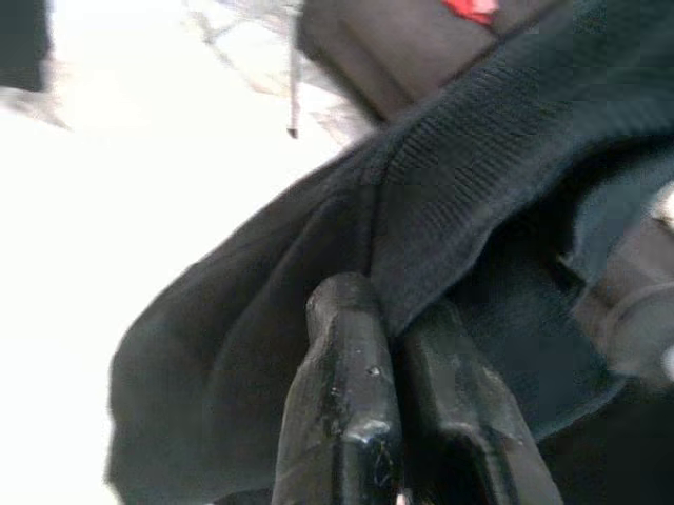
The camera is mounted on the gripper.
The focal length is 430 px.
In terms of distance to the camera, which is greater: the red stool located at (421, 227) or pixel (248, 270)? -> The camera can't see the red stool from here.
Any knit fabric in view? -> Yes.
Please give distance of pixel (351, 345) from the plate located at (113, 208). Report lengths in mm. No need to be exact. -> This image doesn't seem to have a plate in it.
what depth is pixel (51, 100) at
Report lengths in mm. No need to be exact. -> 866 mm, roughly.
